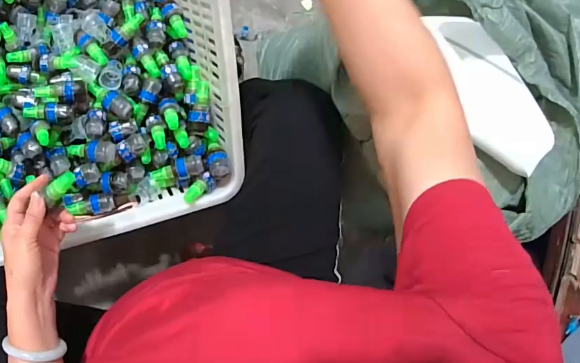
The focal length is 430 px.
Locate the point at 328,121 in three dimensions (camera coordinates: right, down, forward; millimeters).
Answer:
(53, -79, 574)

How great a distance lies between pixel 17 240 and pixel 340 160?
428mm

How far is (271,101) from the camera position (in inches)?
23.34

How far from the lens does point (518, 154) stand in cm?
50.8

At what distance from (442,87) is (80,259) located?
0.839 meters

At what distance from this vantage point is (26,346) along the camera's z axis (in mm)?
378

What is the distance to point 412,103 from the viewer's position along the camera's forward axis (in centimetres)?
34.2

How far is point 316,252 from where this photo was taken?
2.027 feet

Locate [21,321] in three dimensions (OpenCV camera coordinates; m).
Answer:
(-0.277, 0.165, 0.377)

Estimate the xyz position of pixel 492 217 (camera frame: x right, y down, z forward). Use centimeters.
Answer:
(13.9, 2.9, 26.9)

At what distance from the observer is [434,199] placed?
0.292 metres

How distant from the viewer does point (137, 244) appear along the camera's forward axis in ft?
2.907

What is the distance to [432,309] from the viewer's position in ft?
0.785

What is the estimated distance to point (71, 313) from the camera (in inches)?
33.49
